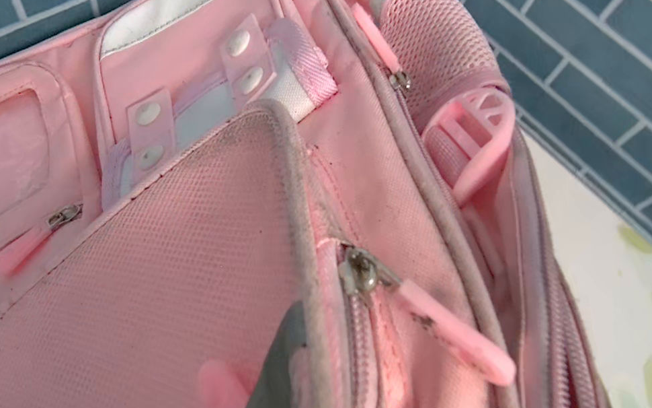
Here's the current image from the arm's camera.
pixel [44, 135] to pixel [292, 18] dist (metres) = 0.190
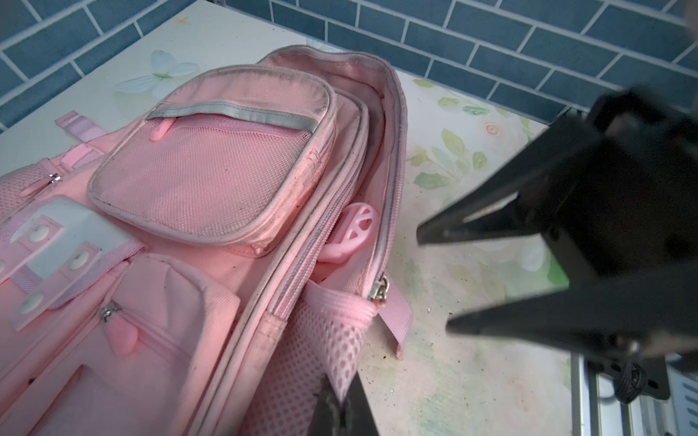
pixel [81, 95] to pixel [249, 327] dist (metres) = 0.456
